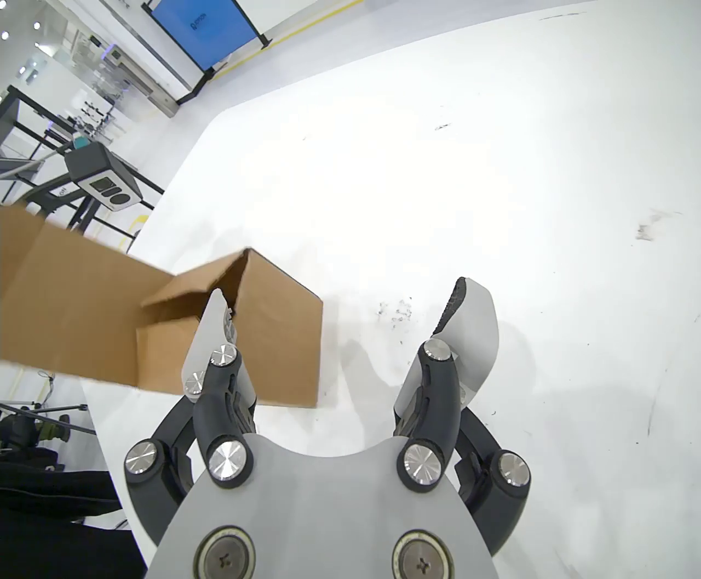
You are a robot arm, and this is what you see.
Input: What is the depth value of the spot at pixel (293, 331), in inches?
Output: Somewhere near 7 in.
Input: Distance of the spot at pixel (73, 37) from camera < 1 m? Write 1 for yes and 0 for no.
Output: 0
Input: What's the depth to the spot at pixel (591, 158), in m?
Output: The camera is 0.15 m from the spot at pixel (591, 158).
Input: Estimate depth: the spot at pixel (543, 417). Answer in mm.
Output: Maybe 116 mm.
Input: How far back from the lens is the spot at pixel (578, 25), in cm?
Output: I'd say 19 cm.
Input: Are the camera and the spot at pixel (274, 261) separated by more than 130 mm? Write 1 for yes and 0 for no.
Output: 1
